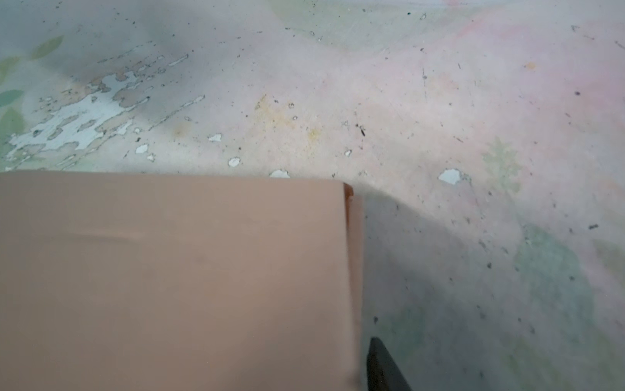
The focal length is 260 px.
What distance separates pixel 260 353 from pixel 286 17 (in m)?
0.23

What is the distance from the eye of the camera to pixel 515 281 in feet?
0.41

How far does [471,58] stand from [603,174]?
10.5 centimetres

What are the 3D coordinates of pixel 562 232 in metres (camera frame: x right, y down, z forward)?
(0.130, 0.018, 0.131)

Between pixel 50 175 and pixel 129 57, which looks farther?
pixel 129 57

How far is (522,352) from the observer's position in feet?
0.36

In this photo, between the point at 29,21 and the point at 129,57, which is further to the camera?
the point at 29,21

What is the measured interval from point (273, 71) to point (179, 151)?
8.7 centimetres

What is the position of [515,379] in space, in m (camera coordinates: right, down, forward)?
(0.086, 0.073, 0.107)

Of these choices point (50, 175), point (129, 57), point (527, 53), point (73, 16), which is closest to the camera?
point (50, 175)

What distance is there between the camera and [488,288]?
0.12 meters

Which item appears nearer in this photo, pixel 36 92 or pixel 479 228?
pixel 479 228

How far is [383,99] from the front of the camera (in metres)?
0.18

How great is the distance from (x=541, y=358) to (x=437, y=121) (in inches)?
4.96

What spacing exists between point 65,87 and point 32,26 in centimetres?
9.6

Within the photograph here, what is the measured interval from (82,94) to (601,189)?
0.35 m

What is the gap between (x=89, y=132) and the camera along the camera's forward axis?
18.5 centimetres

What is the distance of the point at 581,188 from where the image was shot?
14.1 cm

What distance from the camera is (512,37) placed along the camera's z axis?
0.20 metres

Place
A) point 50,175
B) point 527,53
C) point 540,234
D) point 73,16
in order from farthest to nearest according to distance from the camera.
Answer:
point 73,16
point 527,53
point 50,175
point 540,234

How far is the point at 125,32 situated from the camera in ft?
0.76

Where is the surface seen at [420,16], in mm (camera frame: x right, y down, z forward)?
(88, -136, 213)

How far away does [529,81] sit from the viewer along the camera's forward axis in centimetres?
17.6
